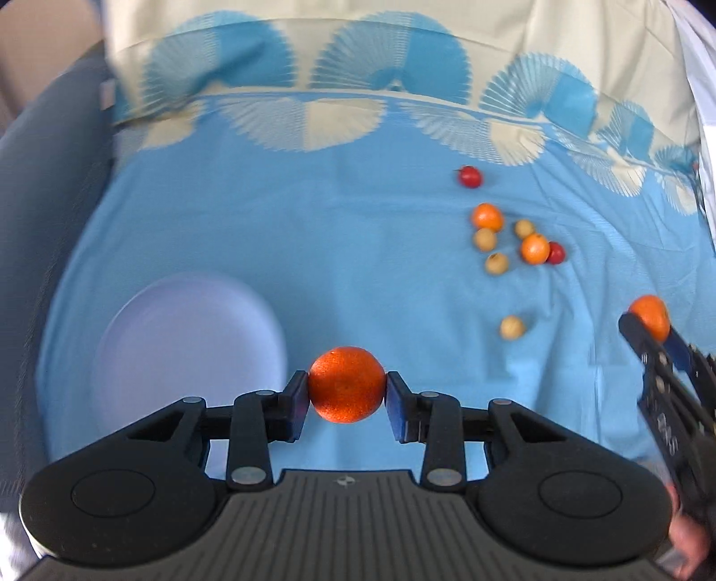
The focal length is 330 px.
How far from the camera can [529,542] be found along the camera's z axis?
3.8cm

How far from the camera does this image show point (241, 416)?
0.08 m

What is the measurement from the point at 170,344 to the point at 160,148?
1.047ft

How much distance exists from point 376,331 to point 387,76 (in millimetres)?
419

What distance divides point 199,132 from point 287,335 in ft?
1.16

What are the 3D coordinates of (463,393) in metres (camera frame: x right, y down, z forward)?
(0.110, 0.091, 0.296)

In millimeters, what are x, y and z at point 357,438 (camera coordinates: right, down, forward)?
(8, 123, 274)

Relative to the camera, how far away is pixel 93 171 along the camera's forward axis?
366mm

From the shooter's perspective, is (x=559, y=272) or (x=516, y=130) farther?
(x=516, y=130)

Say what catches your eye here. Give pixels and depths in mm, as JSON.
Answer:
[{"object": "pale lavender plate", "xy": [188, 349], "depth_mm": 292}, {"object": "blue cloth", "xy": [313, 250], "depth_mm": 357}, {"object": "orange tangerine", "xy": [347, 383], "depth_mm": 127}]

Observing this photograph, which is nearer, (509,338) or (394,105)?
(509,338)

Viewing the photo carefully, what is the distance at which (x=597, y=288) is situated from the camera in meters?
0.35

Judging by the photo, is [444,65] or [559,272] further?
[444,65]

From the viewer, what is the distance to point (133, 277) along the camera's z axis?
327 mm

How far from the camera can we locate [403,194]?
0.40 meters

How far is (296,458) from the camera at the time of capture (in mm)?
262

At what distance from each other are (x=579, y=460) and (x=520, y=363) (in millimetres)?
284

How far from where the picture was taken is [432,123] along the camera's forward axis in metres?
0.47
